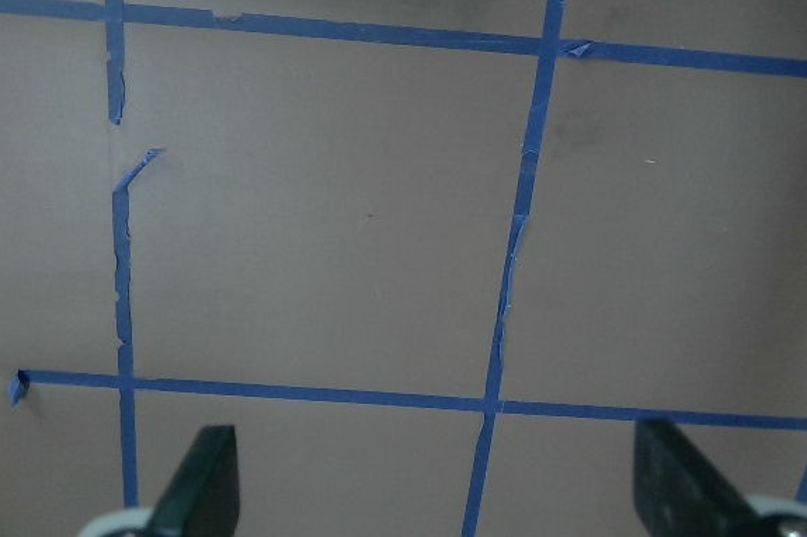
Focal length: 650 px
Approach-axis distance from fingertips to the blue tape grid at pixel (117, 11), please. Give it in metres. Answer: 0.214m
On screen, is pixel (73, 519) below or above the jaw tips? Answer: below
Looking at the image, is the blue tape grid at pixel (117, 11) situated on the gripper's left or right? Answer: left
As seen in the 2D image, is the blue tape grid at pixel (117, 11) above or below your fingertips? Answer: above
